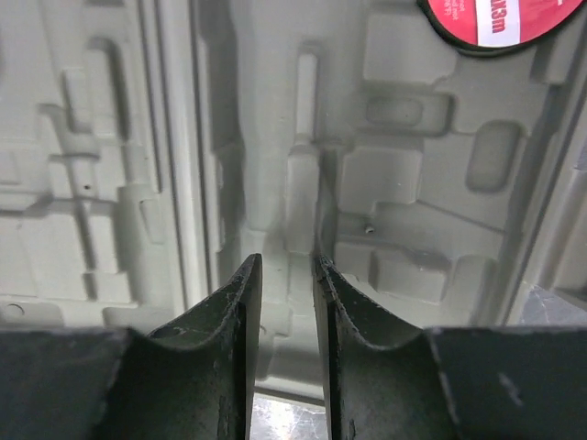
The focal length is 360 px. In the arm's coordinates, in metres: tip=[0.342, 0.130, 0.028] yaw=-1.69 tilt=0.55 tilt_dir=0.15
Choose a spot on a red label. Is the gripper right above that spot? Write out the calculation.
Red label: at (488, 23)
Spot straight below the gripper: (291, 252)
Offset right in the picture ≈ 0.058 m
Offset up in the picture ≈ 0.085 m
Picture right, in the arm's axes = (cos(yaw), sin(yaw)) = (cos(-1.69), sin(-1.69)) = (-0.119, -0.993)
Picture up, in the arm's axes = (-sin(yaw), cos(yaw)) = (0.993, -0.119)
Move = offset right · picture right + offset up · picture up = 0.058 · (-0.119, -0.993) + 0.085 · (0.993, -0.119) = (0.078, -0.068) m
Target = tip + move = (0.342, 0.130) + (0.078, -0.068) = (0.420, 0.062) m
Distance to move = √(0.078² + (-0.068)²) = 0.103 m
Lined up (within 0.02 m)? 0.103 ≥ 0.02, so no
